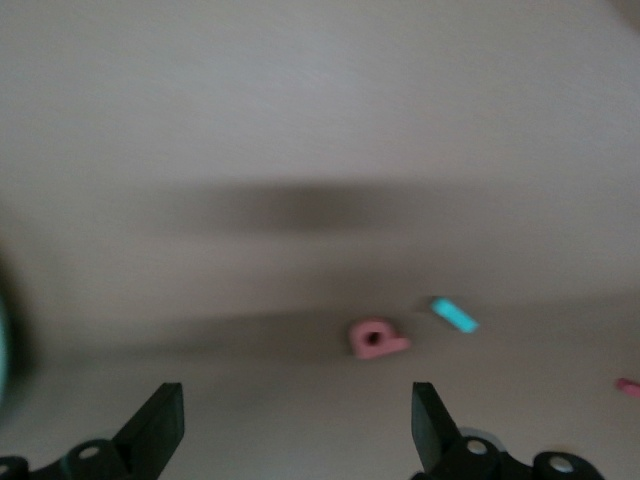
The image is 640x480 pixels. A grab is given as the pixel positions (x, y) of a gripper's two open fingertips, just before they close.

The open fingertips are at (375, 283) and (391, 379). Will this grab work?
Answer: Yes

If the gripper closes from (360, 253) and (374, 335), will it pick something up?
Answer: No

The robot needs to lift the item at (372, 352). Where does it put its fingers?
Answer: [[371, 302], [384, 364]]

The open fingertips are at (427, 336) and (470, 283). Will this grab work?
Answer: Yes

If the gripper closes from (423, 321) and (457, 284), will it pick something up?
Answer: Yes

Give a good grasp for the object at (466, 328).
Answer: [[435, 329], [467, 294]]

